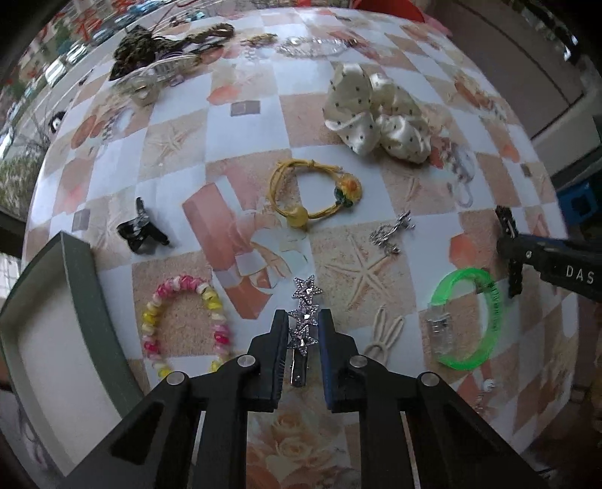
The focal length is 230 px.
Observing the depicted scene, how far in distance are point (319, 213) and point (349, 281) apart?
0.047m

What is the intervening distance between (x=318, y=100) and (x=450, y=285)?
0.184m

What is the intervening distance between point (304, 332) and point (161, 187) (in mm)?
143

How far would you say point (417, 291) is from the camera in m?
0.144

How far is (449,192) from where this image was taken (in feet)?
0.538

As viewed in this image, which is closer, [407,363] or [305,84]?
[407,363]

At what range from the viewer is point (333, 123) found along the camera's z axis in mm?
150

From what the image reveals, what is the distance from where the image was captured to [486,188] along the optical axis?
17.1 cm

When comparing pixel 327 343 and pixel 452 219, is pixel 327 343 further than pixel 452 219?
No

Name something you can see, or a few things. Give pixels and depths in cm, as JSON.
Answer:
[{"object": "star clip", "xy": [304, 320], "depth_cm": 12.6}]

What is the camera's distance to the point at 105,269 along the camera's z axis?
5.04 inches

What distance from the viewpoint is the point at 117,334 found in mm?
120

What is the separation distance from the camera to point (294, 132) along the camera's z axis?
16.2 cm

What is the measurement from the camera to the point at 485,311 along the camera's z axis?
146 millimetres

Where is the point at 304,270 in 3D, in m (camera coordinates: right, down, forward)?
(0.001, 0.008, 0.142)

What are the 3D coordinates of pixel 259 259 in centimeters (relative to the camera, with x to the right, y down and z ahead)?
(-2.7, 0.1, 14.1)

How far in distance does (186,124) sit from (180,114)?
1.9cm

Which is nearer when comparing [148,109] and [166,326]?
[166,326]
